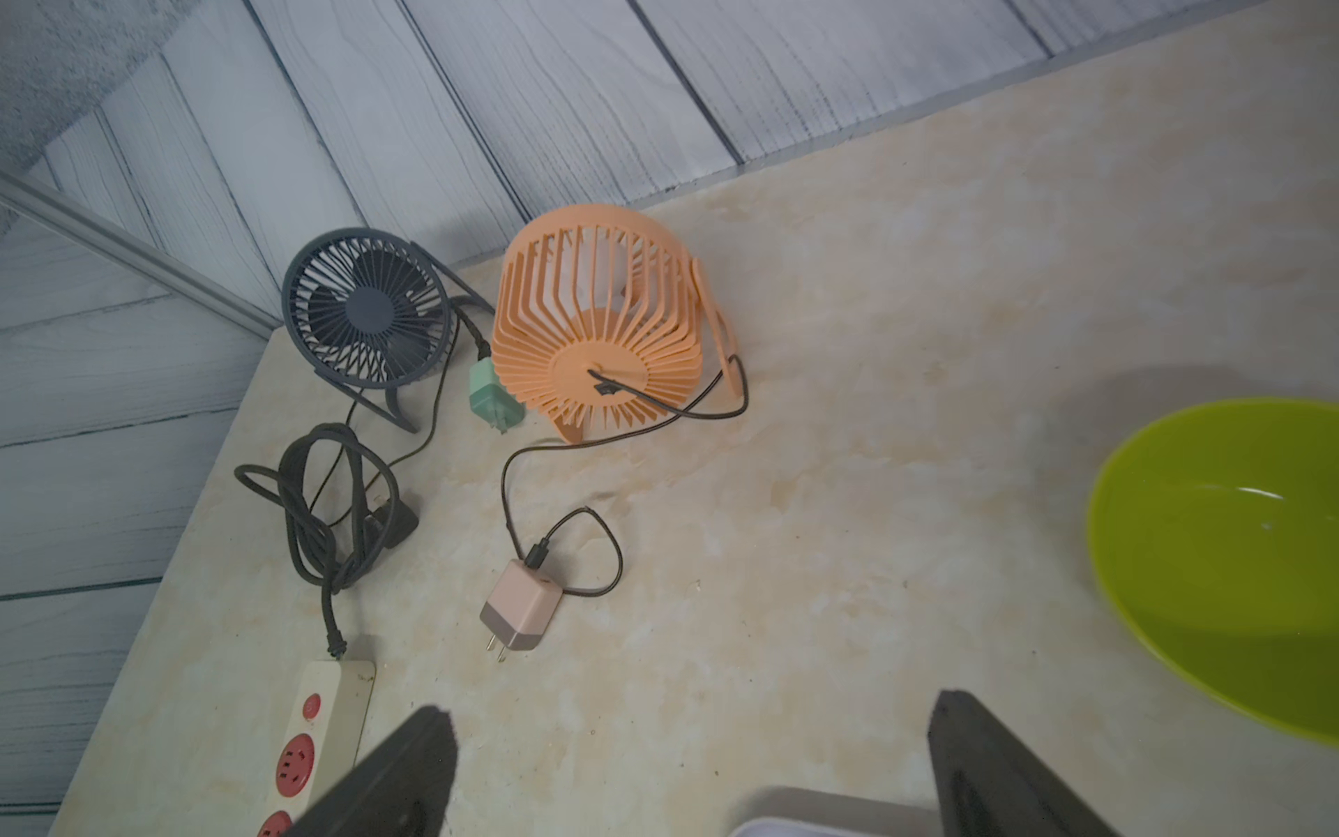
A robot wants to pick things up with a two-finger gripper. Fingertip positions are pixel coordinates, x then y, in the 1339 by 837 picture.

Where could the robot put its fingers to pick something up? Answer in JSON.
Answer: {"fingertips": [[528, 534], [561, 654]]}

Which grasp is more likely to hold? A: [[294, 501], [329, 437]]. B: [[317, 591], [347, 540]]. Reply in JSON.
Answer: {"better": "B", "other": "slips"}

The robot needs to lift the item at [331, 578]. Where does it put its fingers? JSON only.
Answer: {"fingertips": [[364, 471], [390, 437]]}

